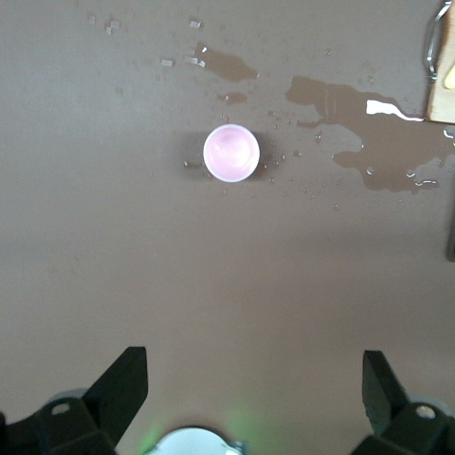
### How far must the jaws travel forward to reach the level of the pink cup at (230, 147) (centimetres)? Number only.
35.7

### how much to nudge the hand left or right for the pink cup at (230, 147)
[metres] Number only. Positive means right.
-0.057

